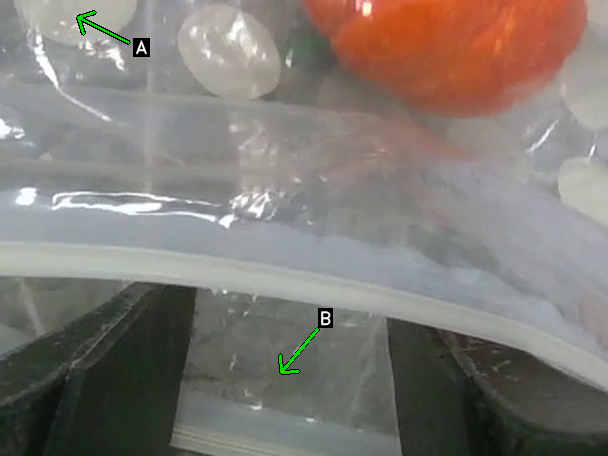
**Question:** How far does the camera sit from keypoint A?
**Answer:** Around 15.7 cm

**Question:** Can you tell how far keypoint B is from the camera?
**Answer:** Around 16.1 cm

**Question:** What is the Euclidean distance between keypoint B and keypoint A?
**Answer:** Around 10.1 cm

